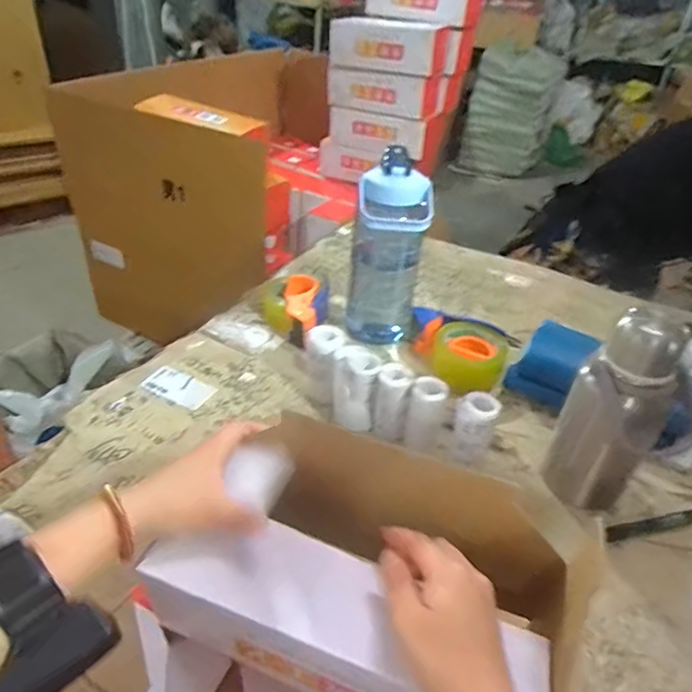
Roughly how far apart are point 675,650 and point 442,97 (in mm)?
1466

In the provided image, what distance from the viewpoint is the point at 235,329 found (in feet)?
2.88

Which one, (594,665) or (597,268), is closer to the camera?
(594,665)

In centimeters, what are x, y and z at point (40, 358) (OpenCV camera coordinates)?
(-72.3, 3.0, 124.3)

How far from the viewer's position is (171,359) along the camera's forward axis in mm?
820

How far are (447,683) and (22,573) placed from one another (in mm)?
264

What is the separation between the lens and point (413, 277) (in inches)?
31.92

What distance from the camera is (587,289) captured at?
3.491 feet

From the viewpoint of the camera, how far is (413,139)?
155.9 cm

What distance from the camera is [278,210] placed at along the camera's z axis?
1244 millimetres

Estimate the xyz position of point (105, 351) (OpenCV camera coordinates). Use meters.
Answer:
(-0.524, 0.011, 1.147)

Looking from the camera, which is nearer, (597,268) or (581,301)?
(581,301)

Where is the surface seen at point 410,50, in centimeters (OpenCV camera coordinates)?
(17.6, -80.0, 142.1)

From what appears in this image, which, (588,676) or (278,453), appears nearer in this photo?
(278,453)

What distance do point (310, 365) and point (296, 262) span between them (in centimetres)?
37.8

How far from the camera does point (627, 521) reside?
0.62 metres

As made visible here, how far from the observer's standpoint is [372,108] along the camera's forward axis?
1.53 metres

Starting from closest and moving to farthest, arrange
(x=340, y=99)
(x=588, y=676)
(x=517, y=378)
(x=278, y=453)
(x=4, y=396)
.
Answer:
(x=278, y=453), (x=588, y=676), (x=517, y=378), (x=4, y=396), (x=340, y=99)

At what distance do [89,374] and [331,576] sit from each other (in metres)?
0.99

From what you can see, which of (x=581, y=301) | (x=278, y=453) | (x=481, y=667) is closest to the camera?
(x=481, y=667)

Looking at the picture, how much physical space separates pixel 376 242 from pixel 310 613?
22.03 inches

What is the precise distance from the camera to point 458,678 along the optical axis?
0.30 m

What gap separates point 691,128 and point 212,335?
1.23 m
